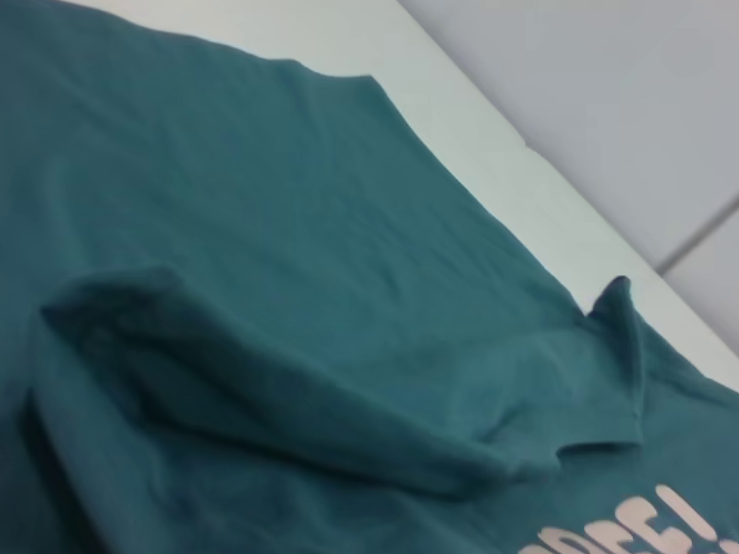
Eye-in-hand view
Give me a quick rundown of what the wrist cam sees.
A piece of dark teal fabric with folds and wrinkles covers most of the view, with part of some pale print showing at the bottom right. It lies on an off-white surface. Beyond the edge of that surface is a light grey area with a darker line across it.
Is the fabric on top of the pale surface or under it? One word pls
On
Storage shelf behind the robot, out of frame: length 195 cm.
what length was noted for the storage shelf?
The storage shelf is 195 cm long.
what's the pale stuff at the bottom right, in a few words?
Printed lettering, partly cut off
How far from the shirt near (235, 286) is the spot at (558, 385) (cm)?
21.0 centimeters
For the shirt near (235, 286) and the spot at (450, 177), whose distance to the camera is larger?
the spot at (450, 177)
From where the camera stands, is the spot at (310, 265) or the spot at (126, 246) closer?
the spot at (126, 246)
